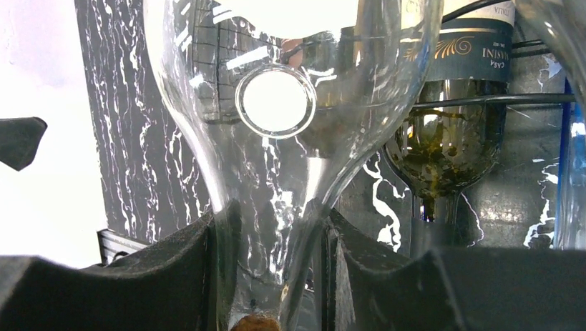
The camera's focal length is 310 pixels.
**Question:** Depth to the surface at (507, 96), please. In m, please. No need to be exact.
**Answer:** 0.18m

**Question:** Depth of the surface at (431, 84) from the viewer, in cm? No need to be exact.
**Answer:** 18cm

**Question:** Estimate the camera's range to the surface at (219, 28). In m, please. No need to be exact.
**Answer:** 0.08m

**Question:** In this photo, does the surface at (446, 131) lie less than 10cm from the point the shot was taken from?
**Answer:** no

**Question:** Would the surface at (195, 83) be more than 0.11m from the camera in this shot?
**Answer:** no

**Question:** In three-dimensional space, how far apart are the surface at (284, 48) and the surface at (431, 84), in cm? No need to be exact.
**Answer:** 13cm

